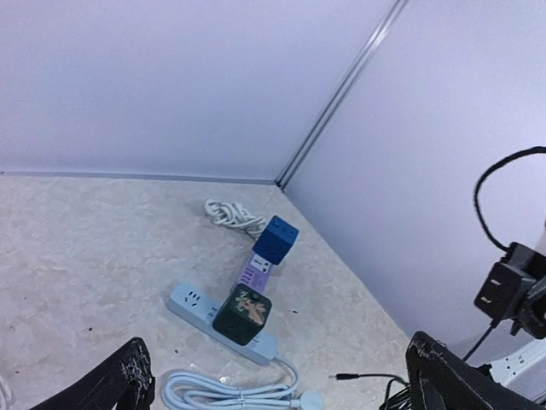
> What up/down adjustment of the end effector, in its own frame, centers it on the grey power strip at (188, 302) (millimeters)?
212 down
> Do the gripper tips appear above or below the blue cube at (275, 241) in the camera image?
Below.
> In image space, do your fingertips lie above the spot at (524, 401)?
Yes.
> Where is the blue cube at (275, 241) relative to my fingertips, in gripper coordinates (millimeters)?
5 right, 210 down and 397 forward
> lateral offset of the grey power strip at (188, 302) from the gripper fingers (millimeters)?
120 left
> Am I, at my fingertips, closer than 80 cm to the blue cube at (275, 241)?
Yes.
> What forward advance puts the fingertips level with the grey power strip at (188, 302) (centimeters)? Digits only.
23.8
